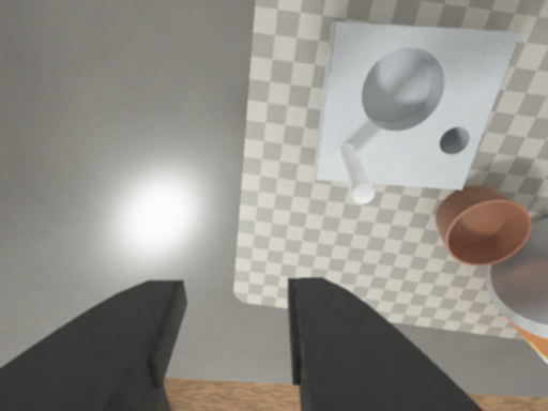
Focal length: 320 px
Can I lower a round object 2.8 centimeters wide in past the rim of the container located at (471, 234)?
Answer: Yes.
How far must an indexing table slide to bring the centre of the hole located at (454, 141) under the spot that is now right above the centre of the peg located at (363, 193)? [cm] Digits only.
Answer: 5.0
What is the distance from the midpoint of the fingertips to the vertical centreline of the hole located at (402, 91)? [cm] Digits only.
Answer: 7.8
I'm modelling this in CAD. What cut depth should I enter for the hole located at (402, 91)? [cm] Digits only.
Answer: 1.6
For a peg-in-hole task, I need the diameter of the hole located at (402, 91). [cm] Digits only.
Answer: 3.5
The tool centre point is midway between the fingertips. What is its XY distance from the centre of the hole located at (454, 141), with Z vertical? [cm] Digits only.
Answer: 9.4
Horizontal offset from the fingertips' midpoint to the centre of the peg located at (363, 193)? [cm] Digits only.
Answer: 4.6
